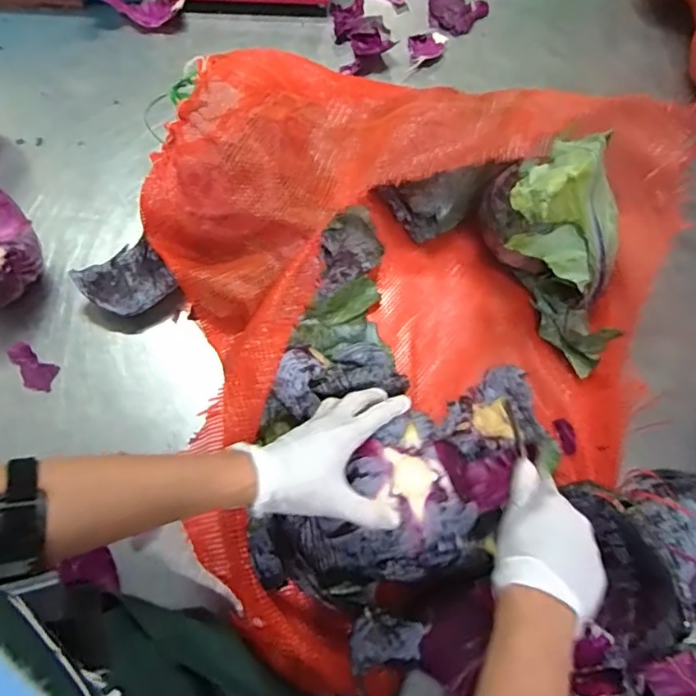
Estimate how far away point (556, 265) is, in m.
0.58
